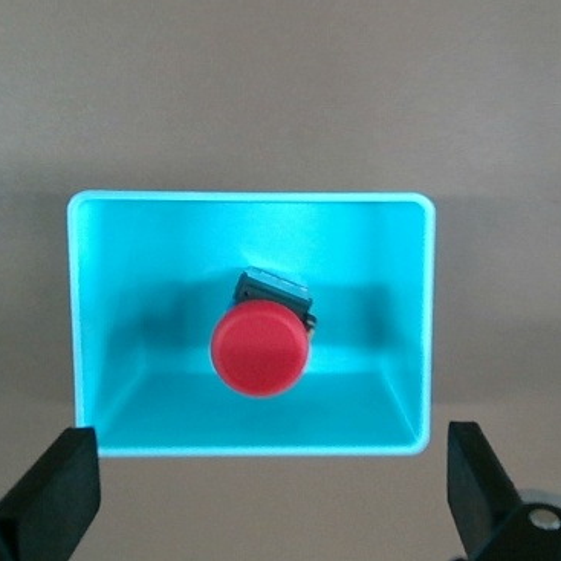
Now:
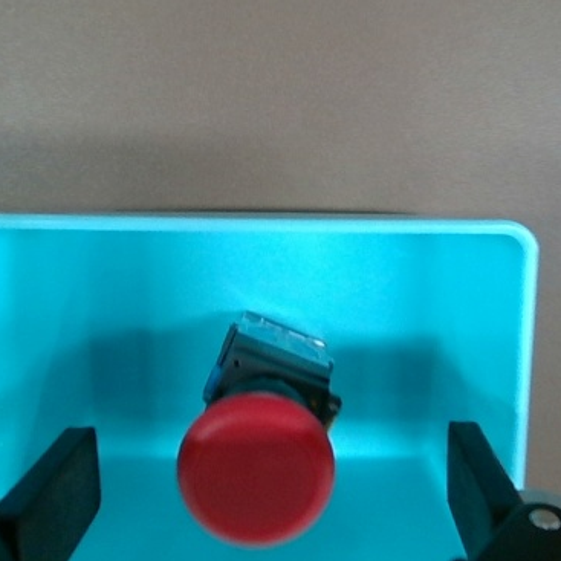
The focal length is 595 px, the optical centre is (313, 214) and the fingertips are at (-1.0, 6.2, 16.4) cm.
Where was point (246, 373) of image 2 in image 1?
[253, 297]
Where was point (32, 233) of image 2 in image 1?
[115, 204]
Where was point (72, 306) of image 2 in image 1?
[131, 263]
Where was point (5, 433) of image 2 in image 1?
[96, 336]
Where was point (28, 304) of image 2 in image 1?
[109, 256]
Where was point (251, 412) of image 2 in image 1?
[257, 311]
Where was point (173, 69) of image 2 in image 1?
[200, 97]
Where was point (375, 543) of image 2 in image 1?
[340, 417]
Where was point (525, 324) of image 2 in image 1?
[427, 265]
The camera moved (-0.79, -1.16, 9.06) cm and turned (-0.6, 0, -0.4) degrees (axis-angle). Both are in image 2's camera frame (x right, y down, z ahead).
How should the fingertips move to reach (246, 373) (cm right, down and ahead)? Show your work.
Match in image 1: (253, 297)
Lens distortion: small
Without the rotation = (253, 297) rotated by (0.6, 0, 0.4) degrees = (253, 290)
Shift in y = 290 - 373 = -83 px
Pixels from centre = 290 - 214 = 76 px
Depth = (focal length · move down - pixels from centre · move ahead) / shift = (595 · (-1.16) - 76 · 9.06) / (-83) = (-690.2 - 688.56) / (-83) = -1378.76 / (-83) = 16.6 cm
Right of the camera = (x - centre x) · depth / focal length = (246 - 313) · 16.6 / 595 = -1.9 cm
Down from the camera = (y - centre y) · depth / focal length = (373 - 214) · 16.6 / 595 = 4.4 cm
Offset = (right, down, depth) - fingertips = (-1.9, 4.4, 16.6) - (-1.0, 6.2, 16.4) = (-0.9, -1.8, 0.2) cm
Between the fingers? maybe
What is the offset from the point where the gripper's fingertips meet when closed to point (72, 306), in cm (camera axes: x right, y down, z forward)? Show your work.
Match in image 1: (131, 263)
Lens distortion: small
Without the rotation = (131, 263) rotated by (0.6, 0, 0.4) degrees = (131, 255)
Shift in x = 131 - 72 = 59 px
Pixels from centre = 131 - 313 = -182 px
Depth = (focal length · move right - pixels from centre · move ahead) / shift = (595 · (-0.79) - (-182) · 9.06) / 59 = (-470.05 - (-1648.92)) / 59 = 1178.87 / 59 = 20.0 cm
Right of the camera = (x - centre x) · depth / focal length = (72 - 313) · 20.0 / 595 = -8.1 cm
Down from the camera = (y - centre y) · depth / focal length = (306 - 214) · 20.0 / 595 = 3.1 cm
Offset = (right, down, depth) - fingertips = (-8.1, 3.1, 20.0) - (-1.0, 6.2, 16.4) = (-7.1, -3.1, 3.6) cm
Between the fingers? no
